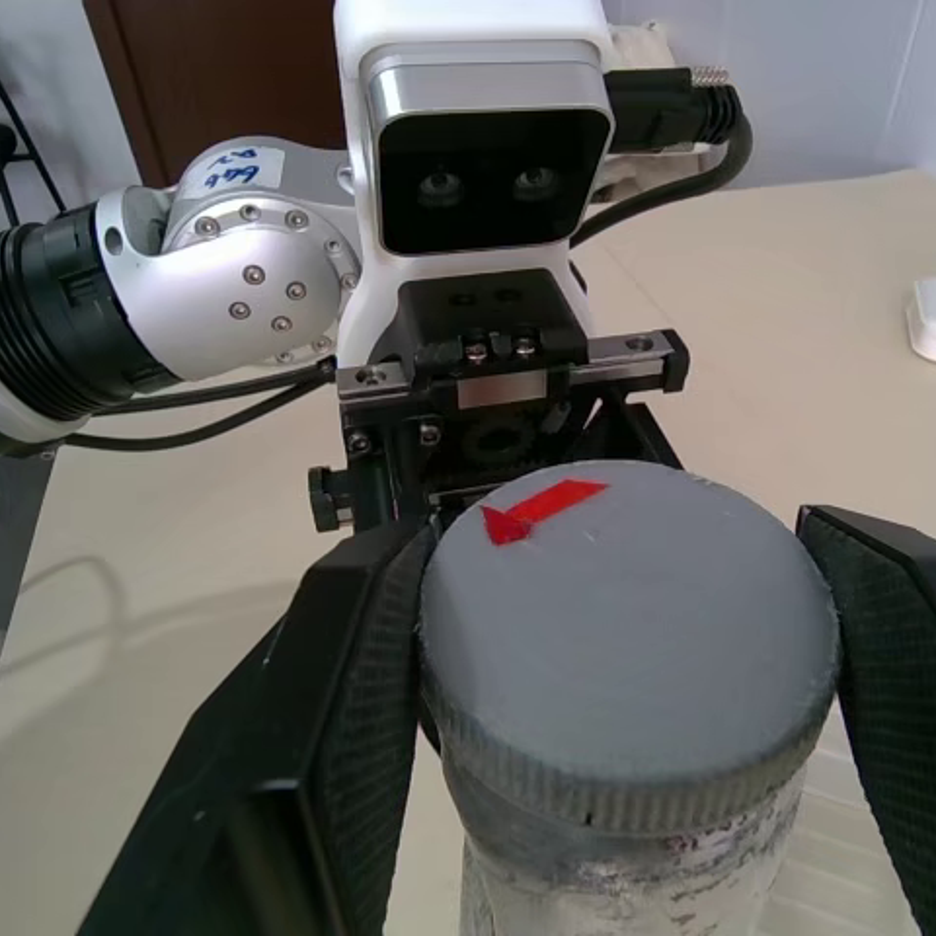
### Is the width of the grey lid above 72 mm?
no

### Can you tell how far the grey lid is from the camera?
Roughly 85 mm.

